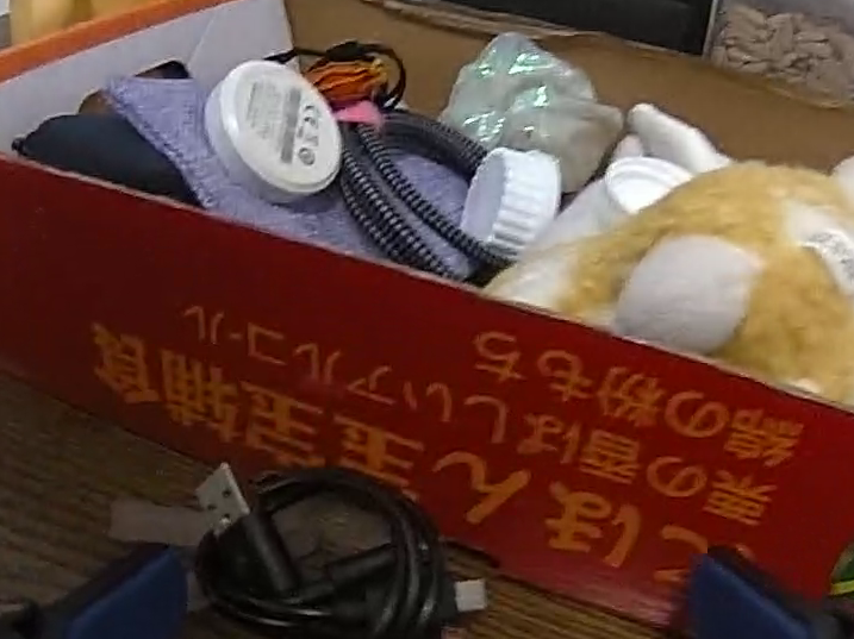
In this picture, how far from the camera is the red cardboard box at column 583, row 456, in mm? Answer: 161mm
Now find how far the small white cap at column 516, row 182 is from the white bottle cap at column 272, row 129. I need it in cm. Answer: 7.7cm
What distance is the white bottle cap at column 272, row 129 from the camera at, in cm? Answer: 22.5cm
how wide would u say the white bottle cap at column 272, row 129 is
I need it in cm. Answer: 4.0cm
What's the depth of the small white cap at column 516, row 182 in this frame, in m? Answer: 0.262m
